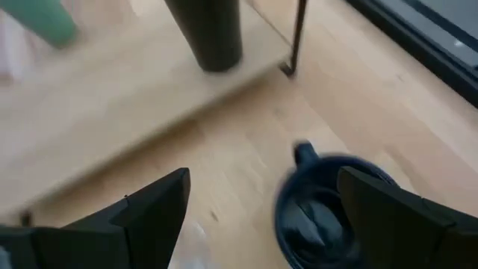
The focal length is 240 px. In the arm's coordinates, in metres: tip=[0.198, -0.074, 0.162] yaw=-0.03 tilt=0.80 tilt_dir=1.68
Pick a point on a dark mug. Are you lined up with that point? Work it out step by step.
Dark mug: at (332, 213)
Where the gripper would land if lowered straight down: (272, 217)
Error right in the image ≈ 0.063 m
Error up in the image ≈ 0.003 m
Image right, in the arm's axes = (cos(yaw), sin(yaw)) = (cos(-0.03), sin(-0.03)) = (1.000, -0.030)
Image up, in the arm's axes = (-sin(yaw), cos(yaw)) = (0.030, 1.000)
Move = error right × image right + error up × image up = 0.063 × (1.000, -0.030) + 0.003 × (0.030, 1.000) = (0.063, 0.001) m
Goal = tip + move = (0.198, -0.074) + (0.063, 0.001) = (0.261, -0.073) m
Distance to move = √(0.063² + 0.001²) = 0.063 m
Lined up (within 0.02 m)? 0.063 ≥ 0.02, so no
